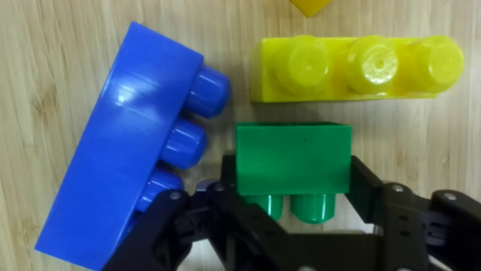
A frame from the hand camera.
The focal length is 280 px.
A grasp on the green lego requires a jaw opening of about 6 cm.
The blue brick lies at roughly 14 cm from the camera.
